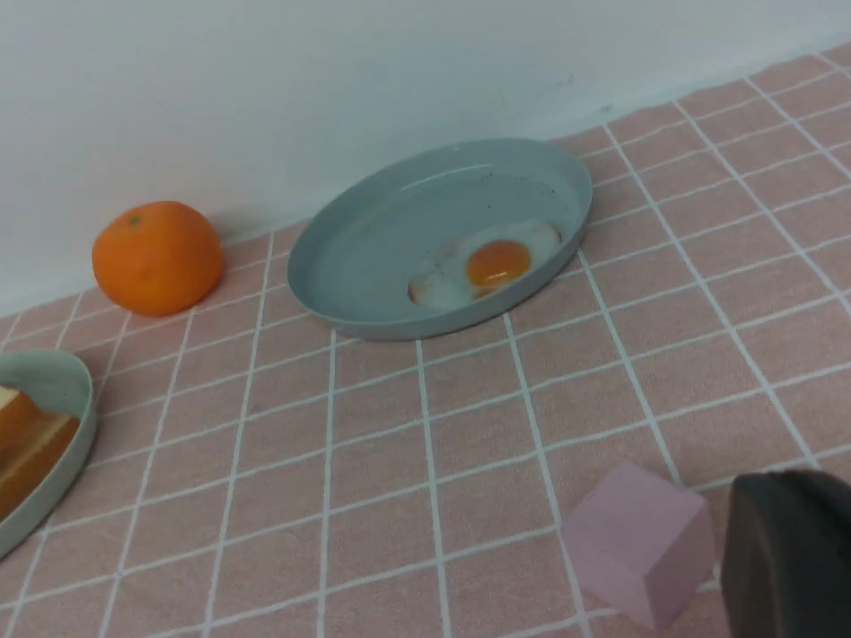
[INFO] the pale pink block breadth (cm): 5
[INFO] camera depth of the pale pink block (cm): 26
